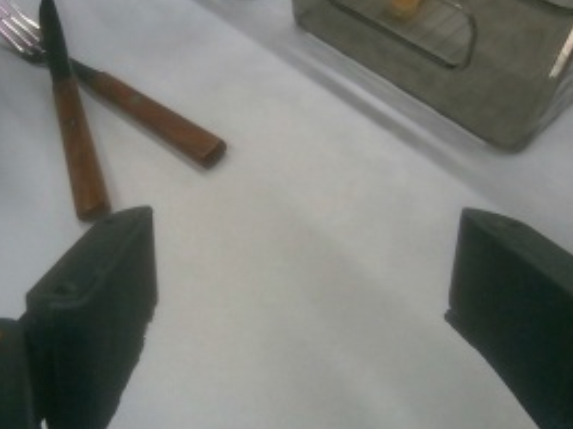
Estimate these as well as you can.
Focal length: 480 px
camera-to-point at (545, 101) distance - 194 millimeters
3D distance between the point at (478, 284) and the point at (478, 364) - 99 millimeters
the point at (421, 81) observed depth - 228 millimeters
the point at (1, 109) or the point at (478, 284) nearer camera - The point at (478, 284)
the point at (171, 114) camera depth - 242 millimeters
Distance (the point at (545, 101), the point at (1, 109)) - 285 millimeters
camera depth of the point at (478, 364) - 177 millimeters
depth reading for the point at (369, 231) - 208 millimeters
